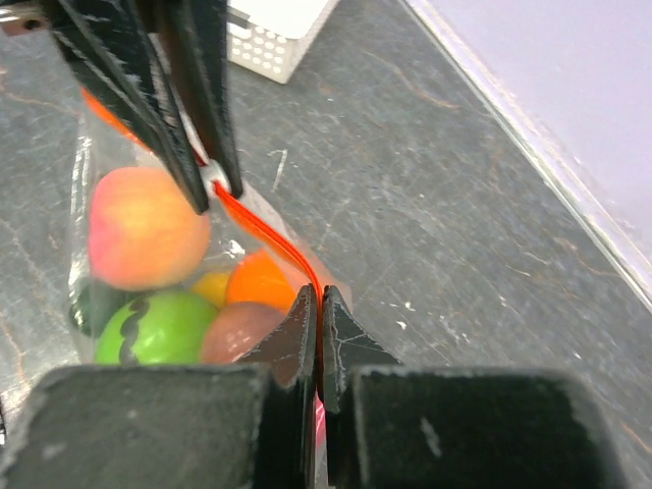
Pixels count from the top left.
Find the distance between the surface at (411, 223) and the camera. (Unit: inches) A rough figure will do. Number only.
20
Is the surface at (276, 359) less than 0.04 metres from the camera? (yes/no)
No
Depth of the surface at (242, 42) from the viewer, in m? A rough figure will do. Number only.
0.51
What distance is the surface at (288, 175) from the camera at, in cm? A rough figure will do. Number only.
48
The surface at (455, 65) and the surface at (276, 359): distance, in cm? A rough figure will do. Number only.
73
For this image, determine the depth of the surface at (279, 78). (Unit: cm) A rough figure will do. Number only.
54
